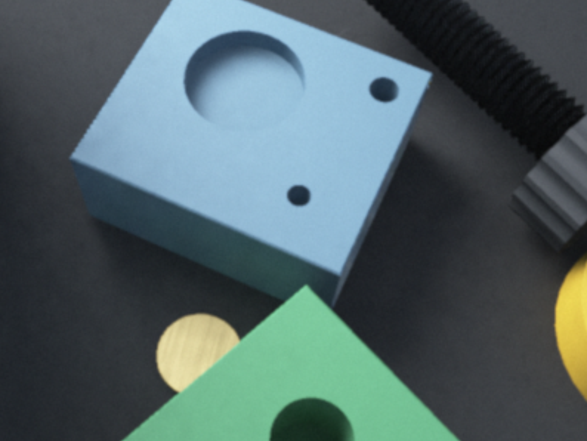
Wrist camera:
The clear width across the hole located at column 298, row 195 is 0.6 centimeters.
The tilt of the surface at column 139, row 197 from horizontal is 90°.
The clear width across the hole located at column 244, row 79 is 3.3 centimeters.
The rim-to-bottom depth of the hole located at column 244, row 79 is 0.7 centimeters.
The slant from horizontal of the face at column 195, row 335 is 0°.
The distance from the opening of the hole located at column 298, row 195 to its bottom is 0.8 centimeters.
